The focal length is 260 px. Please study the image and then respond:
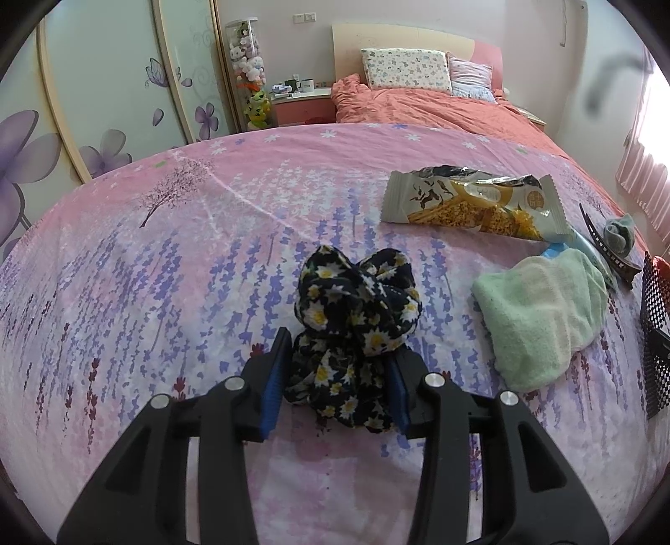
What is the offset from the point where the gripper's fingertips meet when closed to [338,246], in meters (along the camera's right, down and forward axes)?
(0.003, -0.053, 0.042)

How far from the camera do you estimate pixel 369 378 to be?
0.095 m

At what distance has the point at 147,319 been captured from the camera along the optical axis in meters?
0.142

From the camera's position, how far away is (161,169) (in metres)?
0.294

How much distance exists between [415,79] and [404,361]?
2019 millimetres

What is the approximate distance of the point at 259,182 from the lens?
0.232 m

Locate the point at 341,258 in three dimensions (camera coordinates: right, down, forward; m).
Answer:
(0.003, -0.006, 0.098)

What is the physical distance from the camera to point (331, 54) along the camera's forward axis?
1.462m

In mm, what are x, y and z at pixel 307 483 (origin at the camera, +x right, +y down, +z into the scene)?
(-12, 93, 86)

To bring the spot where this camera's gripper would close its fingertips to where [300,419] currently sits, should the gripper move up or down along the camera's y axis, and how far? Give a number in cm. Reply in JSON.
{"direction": "down", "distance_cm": 3.3}

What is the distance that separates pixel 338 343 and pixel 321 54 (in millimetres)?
2212

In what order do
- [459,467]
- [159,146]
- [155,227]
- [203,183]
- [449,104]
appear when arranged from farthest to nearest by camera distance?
[449,104] → [159,146] → [203,183] → [155,227] → [459,467]

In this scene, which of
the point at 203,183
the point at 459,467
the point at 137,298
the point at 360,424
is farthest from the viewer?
the point at 203,183

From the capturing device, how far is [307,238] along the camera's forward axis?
0.178 metres

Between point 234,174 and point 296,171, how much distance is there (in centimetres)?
7.0

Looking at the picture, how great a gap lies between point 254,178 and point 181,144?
1377 mm

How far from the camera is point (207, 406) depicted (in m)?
0.061

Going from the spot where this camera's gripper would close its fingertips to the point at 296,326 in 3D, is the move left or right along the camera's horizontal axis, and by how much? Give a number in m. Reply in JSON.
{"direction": "left", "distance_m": 0.020}

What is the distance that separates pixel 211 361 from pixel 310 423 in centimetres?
6.4

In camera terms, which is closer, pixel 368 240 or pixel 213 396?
pixel 213 396

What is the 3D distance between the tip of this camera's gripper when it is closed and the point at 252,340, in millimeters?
44

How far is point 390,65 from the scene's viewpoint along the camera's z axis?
1.357 meters

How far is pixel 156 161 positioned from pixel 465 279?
1.500 ft

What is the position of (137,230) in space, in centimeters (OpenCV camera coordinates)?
(-20.1, -4.4, 20.6)

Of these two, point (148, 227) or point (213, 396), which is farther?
point (148, 227)

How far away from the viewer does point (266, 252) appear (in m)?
0.173

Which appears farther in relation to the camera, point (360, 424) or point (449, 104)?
point (449, 104)
